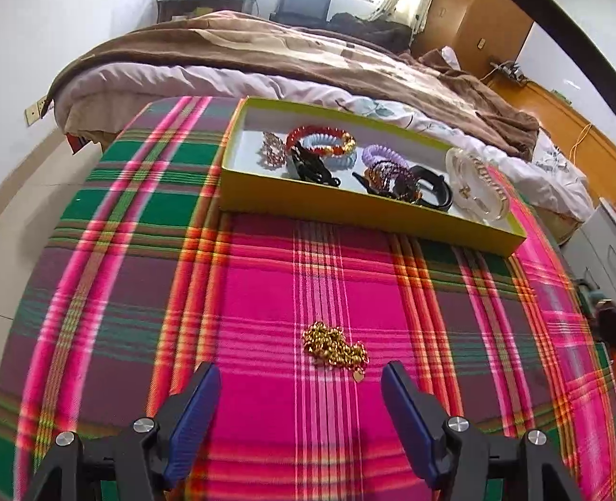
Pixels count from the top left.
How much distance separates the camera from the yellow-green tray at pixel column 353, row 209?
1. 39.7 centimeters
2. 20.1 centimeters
2
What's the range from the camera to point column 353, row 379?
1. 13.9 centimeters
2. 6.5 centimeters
1
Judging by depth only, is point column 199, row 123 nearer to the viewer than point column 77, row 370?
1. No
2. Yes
1
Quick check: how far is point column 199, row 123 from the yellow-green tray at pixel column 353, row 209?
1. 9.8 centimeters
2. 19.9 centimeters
2
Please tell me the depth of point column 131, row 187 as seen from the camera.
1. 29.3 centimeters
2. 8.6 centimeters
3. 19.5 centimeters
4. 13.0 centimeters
3
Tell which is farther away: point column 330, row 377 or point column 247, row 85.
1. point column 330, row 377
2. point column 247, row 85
2
